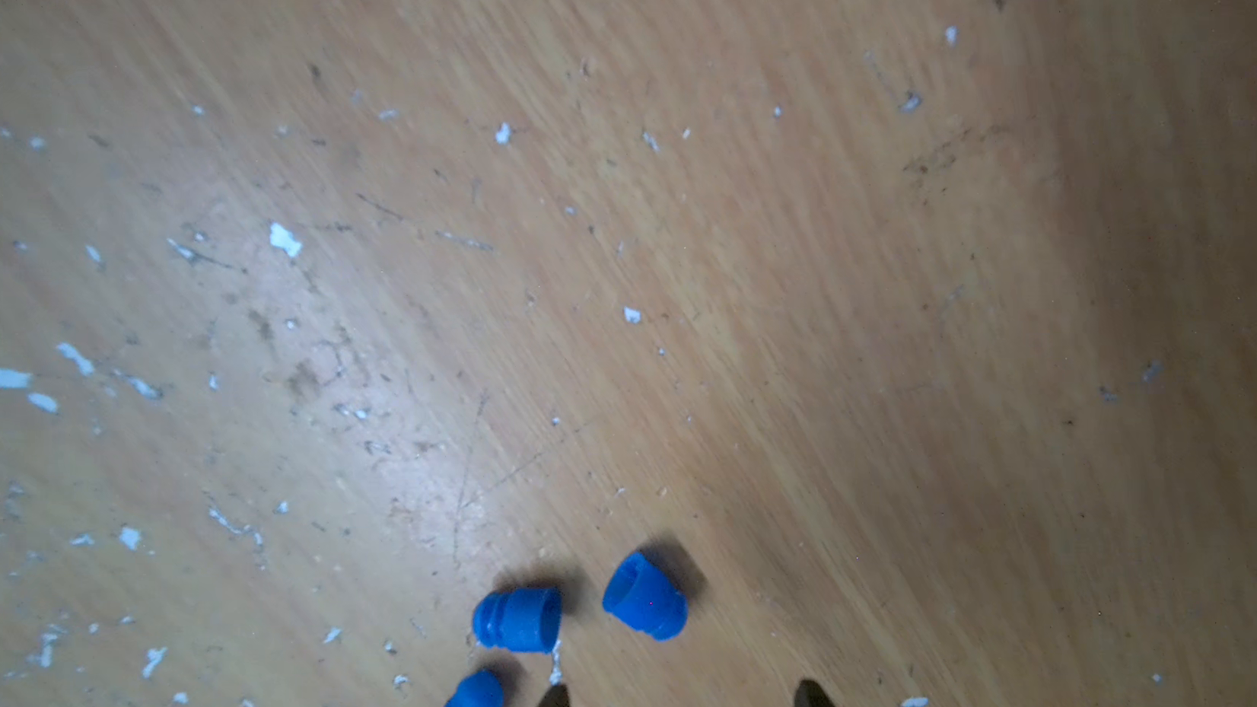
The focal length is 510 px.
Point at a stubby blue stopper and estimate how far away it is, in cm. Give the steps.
Location: (516, 619)
Opposite edges: (473, 618), (560, 621)
Size in the image = sqrt((560 - 473)^2 + (621 - 618)^2) = 87 px
True size: about 2.2 cm
Distance from the camera = focal length * true size / size in the image = 510 * 2.2 / 87 = 12.9 cm
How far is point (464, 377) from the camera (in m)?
0.129
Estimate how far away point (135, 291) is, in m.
0.124
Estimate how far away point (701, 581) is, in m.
0.143
